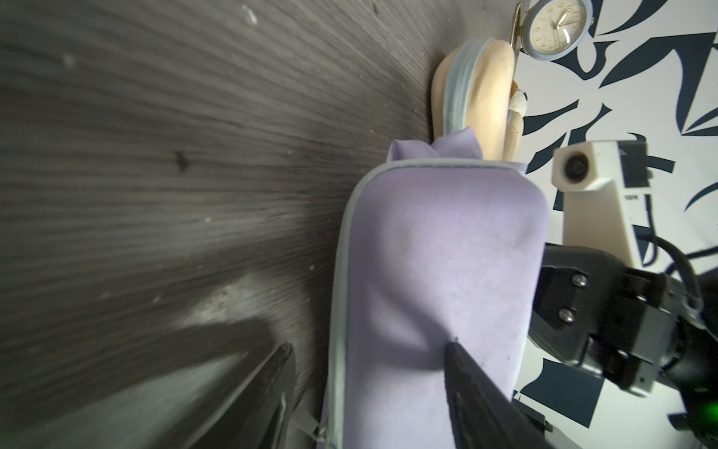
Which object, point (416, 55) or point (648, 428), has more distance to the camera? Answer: Point (648, 428).
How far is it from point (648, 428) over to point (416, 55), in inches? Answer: 31 in.
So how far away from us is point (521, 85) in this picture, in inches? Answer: 23 in.
